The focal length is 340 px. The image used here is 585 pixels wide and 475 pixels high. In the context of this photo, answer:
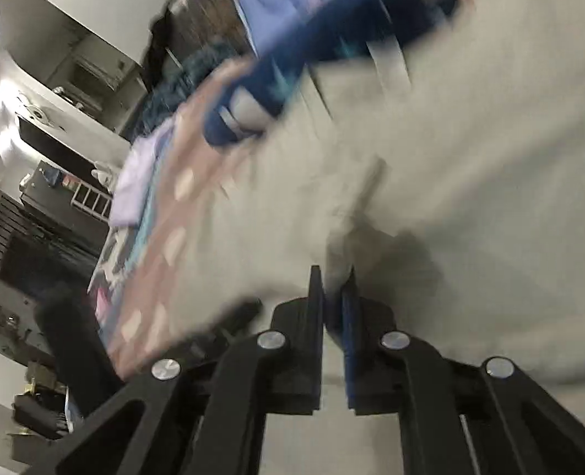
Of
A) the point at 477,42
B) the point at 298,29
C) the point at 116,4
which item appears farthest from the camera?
the point at 116,4

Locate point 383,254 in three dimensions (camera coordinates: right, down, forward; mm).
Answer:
(43, 8, 160)

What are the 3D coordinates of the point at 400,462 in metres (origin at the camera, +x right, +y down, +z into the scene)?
(0.039, 0.092, 0.109)

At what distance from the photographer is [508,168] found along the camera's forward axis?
0.386ft

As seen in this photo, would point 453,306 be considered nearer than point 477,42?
Yes

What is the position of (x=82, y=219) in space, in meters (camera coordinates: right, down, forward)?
(-2.787, -0.134, 3.870)

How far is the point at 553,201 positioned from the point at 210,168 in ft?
1.885

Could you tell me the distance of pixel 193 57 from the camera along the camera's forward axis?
1067 mm

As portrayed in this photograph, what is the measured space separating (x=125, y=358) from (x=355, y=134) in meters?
0.548

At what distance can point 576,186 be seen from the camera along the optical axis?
0.089 meters

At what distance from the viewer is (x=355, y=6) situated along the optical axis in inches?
8.46

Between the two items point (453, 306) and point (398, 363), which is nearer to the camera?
point (398, 363)

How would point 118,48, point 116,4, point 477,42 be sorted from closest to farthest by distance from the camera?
point 477,42 → point 116,4 → point 118,48

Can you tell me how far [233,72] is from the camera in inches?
29.25

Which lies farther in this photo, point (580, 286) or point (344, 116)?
point (344, 116)

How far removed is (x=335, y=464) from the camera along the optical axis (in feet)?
0.429

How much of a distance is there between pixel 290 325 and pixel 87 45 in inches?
165.94

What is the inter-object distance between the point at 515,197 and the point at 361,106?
154 mm

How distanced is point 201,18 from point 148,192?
701 millimetres

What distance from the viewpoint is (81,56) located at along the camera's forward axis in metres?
2.896

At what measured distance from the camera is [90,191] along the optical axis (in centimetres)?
379.0

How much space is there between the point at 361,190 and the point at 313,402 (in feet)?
0.449

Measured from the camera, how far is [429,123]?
0.169m
